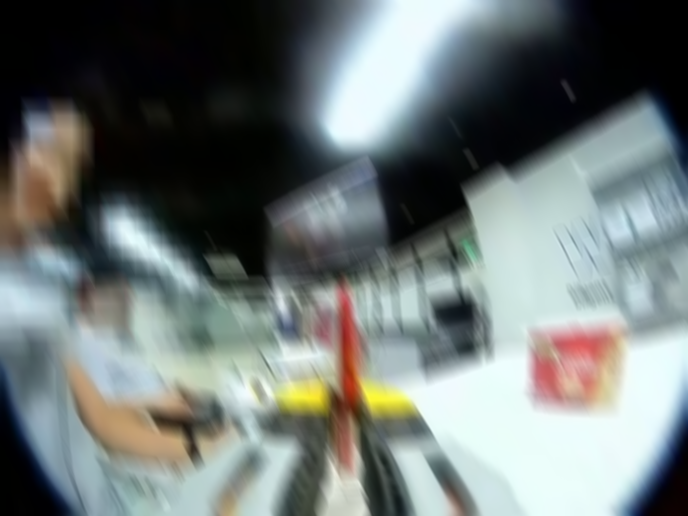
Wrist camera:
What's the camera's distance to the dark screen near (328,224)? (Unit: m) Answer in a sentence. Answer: That's 0.83 metres.
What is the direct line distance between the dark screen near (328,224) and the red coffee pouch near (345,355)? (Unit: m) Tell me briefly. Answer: Just about 0.77 metres.
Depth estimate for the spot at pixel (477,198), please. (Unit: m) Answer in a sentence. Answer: It's roughly 2.50 metres from the lens.
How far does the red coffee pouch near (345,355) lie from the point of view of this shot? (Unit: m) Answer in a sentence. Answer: I'd say 0.10 metres.
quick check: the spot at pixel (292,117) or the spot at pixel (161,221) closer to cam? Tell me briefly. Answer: The spot at pixel (292,117), by the look of it.
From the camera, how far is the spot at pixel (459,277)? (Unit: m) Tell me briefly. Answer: Close to 3.64 metres.
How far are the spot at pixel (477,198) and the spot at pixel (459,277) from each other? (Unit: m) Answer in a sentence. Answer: That's roughly 1.56 metres.
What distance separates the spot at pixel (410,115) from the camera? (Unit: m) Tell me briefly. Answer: 1.62 metres.
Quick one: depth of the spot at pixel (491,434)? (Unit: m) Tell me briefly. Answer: 0.28 metres.
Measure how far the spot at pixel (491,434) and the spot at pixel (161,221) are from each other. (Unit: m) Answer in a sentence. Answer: I get 4.25 metres.
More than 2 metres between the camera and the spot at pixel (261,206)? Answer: yes
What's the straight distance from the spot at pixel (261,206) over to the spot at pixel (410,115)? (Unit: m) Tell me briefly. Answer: Just about 2.25 metres.
